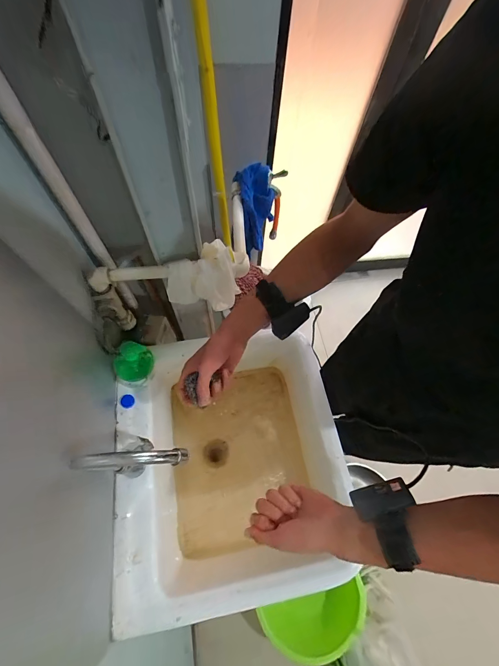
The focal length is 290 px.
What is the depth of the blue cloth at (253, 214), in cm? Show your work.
Endpoints: (246, 166), (262, 250)
Physical span ~ 22.4 cm
Span in the image = sqrt((262 - 246)**2 + (250 - 166)**2) = 86 px
Depth = focal length * physical span / span in the image = 290 * 22.4 / 86 = 75.5 cm
